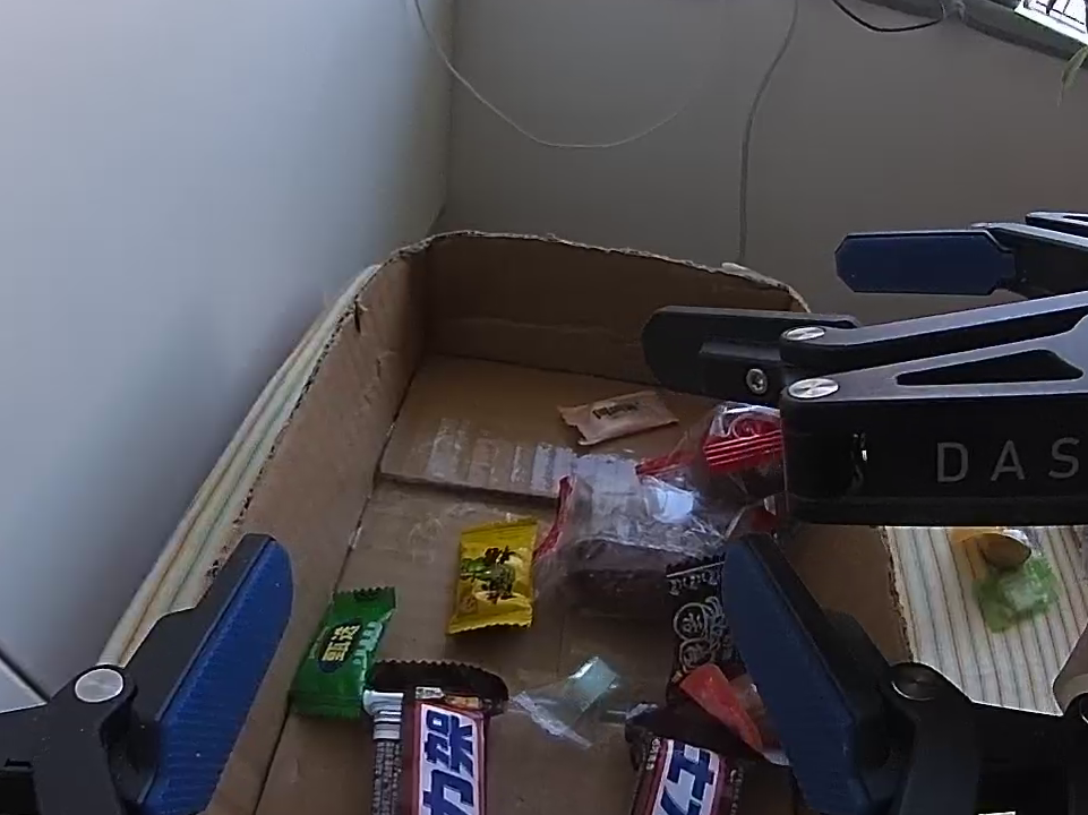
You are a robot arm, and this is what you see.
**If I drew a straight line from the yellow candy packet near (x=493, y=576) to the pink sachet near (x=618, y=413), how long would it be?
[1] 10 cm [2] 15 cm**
[1] 10 cm

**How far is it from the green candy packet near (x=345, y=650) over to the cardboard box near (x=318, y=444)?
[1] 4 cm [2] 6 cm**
[2] 6 cm

